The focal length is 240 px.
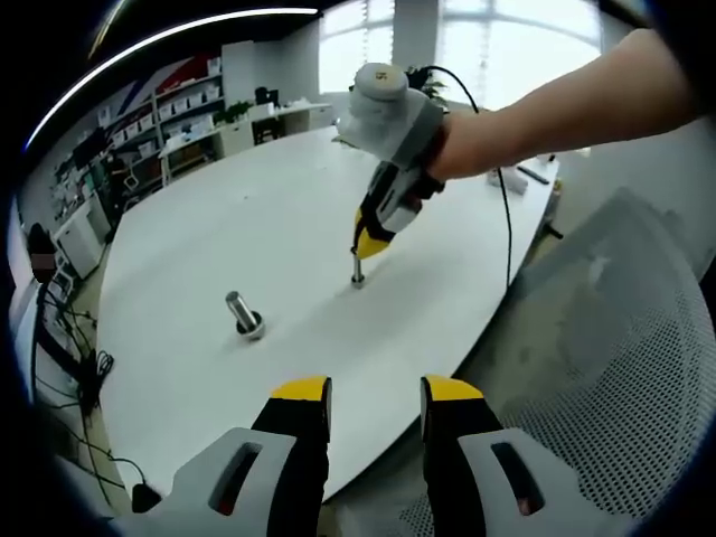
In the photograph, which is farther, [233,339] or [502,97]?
[502,97]

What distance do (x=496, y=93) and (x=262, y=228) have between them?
8.430ft

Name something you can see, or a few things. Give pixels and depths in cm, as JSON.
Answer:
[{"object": "white table", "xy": [224, 224], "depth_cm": 44.7}, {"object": "spare bolt", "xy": [242, 313], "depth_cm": 23.7}, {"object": "upright stud", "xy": [357, 271], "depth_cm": 31.5}]

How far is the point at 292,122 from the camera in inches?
107.72

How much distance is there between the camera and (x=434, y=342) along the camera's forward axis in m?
0.269

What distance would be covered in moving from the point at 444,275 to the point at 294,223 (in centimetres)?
29.6

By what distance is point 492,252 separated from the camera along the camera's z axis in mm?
394

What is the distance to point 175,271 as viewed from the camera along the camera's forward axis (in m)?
0.342

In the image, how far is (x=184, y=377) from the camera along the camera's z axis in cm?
21.0

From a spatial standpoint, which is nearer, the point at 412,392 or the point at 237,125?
the point at 412,392

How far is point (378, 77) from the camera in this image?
4.84 inches

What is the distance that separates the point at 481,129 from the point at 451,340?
233 millimetres

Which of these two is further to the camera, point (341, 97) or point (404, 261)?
point (341, 97)

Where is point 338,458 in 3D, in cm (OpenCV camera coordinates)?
(-3.2, 17.8, 17.4)

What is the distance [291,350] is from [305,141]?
38.74 inches

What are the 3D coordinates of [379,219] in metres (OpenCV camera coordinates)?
(0.008, -0.051, 0.226)

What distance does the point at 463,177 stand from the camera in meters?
0.185

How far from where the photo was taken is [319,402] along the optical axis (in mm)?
81
